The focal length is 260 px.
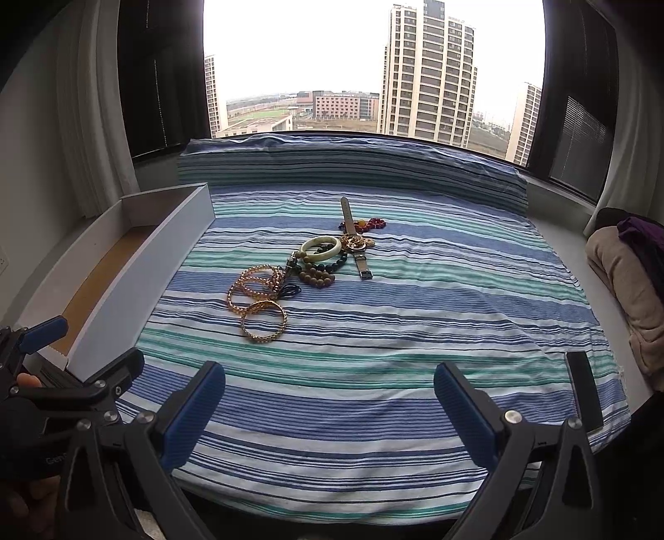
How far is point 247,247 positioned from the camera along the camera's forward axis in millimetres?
476

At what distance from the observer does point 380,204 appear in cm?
61.1

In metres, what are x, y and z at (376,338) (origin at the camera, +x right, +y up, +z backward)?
(0.063, -0.069, -0.332)

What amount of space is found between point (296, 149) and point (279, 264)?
414 mm

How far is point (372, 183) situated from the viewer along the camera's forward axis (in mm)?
697

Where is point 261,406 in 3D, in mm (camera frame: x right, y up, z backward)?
(-77, -136, -262)

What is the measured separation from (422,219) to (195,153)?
0.726m

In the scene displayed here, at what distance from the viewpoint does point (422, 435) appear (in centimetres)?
23.4

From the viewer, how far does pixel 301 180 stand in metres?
0.705

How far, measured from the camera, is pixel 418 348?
320 mm

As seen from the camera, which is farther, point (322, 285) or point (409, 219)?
point (409, 219)

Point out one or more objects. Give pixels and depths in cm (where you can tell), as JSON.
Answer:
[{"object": "gold bangle", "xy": [264, 321]}, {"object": "black strap", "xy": [584, 391]}, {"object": "pale green jade bangle", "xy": [321, 248]}, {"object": "watch", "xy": [354, 241], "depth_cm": 47.2}, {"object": "striped bolster", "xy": [353, 166], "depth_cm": 67.4}, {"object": "white box", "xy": [137, 274], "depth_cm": 31.3}]

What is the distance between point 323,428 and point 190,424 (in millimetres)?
207

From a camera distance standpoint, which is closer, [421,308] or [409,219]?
[421,308]

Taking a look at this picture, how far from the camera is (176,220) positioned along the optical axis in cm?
40.4

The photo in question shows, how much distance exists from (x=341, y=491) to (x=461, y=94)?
1080mm

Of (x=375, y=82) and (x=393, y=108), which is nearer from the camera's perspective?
(x=375, y=82)

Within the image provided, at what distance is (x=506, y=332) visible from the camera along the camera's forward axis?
329 millimetres
